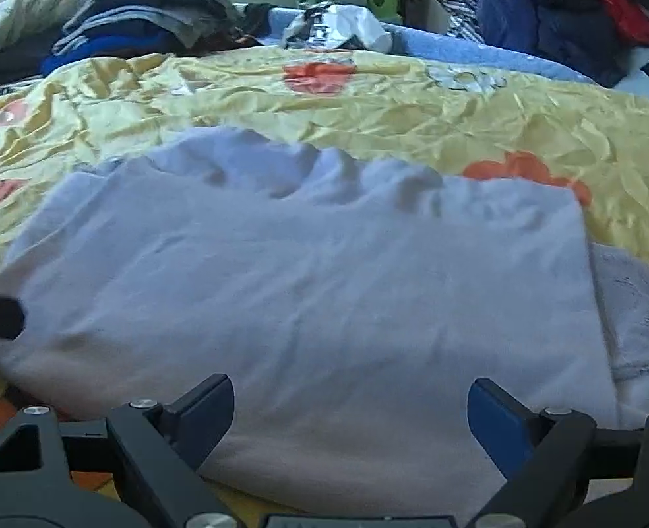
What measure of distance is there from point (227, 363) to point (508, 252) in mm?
158

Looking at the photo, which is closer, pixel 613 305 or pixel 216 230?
pixel 613 305

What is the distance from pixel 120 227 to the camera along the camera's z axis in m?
0.27

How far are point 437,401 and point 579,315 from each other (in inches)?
3.21

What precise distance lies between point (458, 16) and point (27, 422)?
1.66m

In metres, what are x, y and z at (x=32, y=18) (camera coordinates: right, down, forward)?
(-0.675, -0.554, 0.874)

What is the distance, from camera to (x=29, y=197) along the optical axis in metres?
0.33

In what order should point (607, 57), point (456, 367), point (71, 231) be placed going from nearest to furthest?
1. point (456, 367)
2. point (71, 231)
3. point (607, 57)

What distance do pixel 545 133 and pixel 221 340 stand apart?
0.36m

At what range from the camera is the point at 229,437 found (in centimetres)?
16.9

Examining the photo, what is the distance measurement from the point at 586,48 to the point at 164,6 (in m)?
1.18

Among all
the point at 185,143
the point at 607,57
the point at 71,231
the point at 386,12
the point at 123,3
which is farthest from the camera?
the point at 386,12

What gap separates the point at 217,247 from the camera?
259 millimetres

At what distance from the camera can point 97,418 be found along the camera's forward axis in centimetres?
17.3

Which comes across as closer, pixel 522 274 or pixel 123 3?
pixel 522 274

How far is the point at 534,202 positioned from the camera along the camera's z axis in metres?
0.30

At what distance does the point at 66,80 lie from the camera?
0.53 m

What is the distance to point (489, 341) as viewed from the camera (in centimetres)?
19.6

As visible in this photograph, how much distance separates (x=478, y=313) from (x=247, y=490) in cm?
12.5

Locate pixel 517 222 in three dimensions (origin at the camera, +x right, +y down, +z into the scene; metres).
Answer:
(0.117, -0.026, 0.283)

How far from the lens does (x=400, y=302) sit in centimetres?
22.2

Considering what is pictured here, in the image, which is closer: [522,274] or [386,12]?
[522,274]

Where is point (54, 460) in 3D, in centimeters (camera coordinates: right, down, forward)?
(-4.4, 3.1, 6.6)
